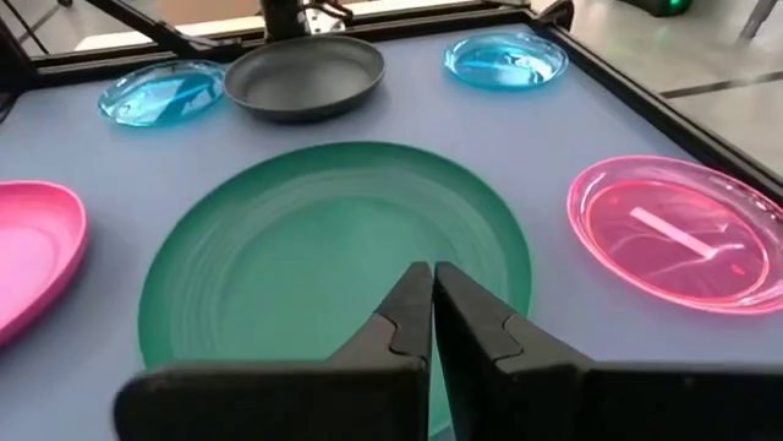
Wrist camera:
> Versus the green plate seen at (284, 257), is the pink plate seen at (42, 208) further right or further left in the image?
Left
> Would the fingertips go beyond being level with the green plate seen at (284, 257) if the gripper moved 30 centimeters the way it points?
Yep
